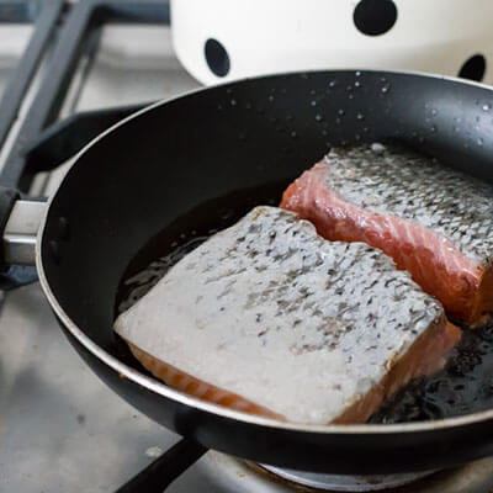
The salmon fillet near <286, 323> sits 47 centimetres from the camera.
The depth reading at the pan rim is 39 centimetres.
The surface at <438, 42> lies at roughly 58 centimetres from the camera.
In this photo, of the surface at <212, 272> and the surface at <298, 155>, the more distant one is the surface at <298, 155>.
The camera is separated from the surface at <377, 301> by 48 centimetres.
